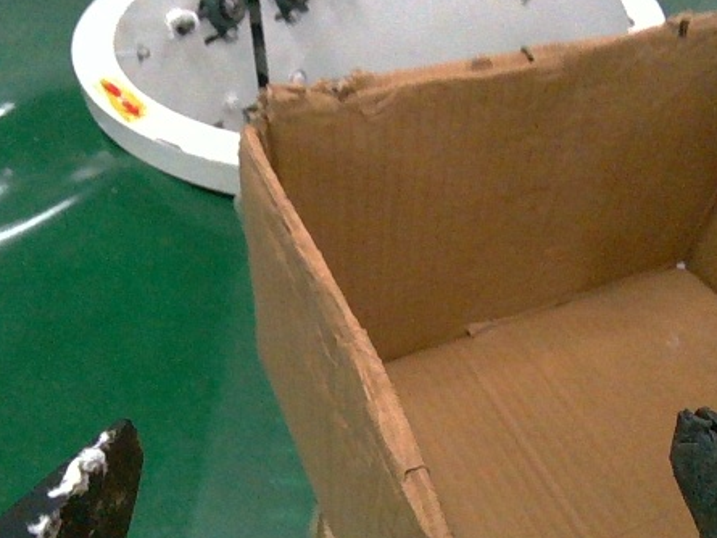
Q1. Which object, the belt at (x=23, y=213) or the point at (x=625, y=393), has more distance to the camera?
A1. belt at (x=23, y=213)

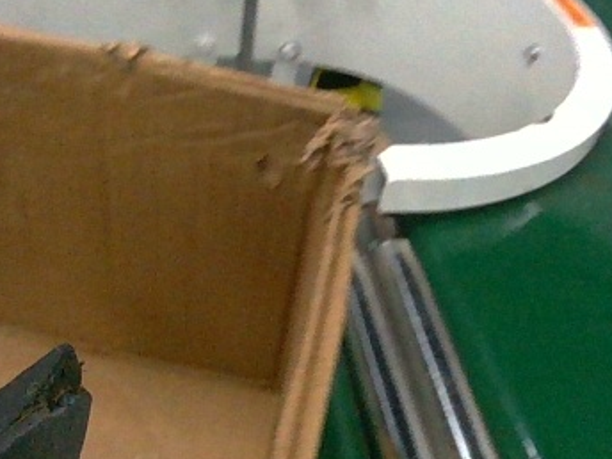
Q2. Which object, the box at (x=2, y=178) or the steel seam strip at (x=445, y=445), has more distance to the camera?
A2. steel seam strip

